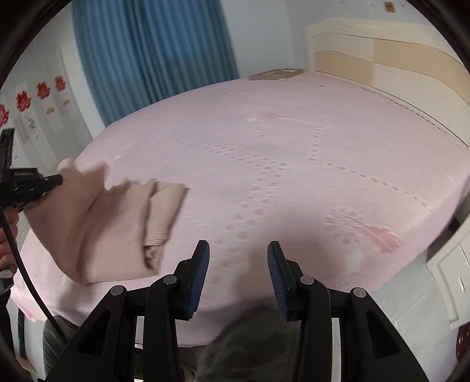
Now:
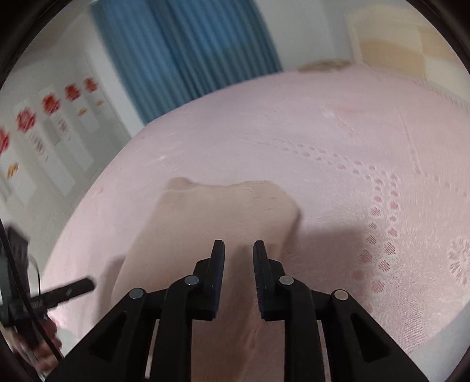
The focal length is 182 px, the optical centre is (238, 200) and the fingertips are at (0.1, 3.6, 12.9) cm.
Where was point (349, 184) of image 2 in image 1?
[240, 171]
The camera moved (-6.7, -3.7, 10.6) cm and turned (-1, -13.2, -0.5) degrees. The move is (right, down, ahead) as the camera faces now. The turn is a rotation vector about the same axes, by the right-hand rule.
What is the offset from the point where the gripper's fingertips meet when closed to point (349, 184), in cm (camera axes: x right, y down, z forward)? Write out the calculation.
Same point in image 1: (240, 171)
Lens distortion: too large to triangulate
Depth ≈ 20.7 cm
Right of the camera ≈ 14.6 cm
Down from the camera ≈ -2.2 cm
Offset = (right, down, depth) − fingertips = (14.6, -2.2, 20.7) − (0.1, 3.6, 12.9) = (14.5, -5.8, 7.8) cm
Is that point where the fingertips would close? no
